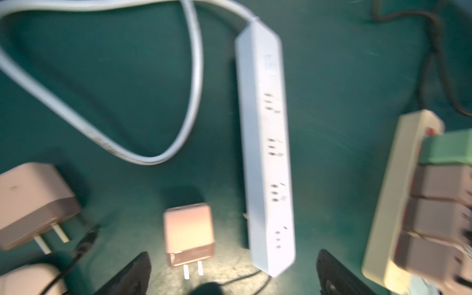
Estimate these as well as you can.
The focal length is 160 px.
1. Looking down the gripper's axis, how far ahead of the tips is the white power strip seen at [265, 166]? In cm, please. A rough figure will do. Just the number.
8
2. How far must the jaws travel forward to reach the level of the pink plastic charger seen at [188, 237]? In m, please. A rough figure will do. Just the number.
0.04
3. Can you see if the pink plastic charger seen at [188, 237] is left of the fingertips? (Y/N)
Y
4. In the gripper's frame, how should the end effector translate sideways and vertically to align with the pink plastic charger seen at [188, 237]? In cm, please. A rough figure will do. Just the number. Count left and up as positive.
4, -3
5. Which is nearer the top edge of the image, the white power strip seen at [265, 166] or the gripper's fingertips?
the white power strip seen at [265, 166]
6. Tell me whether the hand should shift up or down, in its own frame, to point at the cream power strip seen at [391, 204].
down
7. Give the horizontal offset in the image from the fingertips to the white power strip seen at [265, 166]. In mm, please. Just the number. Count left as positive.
-31
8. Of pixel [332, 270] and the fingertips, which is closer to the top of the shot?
the fingertips
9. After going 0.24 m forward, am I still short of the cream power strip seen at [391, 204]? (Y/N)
N
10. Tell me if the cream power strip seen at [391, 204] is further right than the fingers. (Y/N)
Y
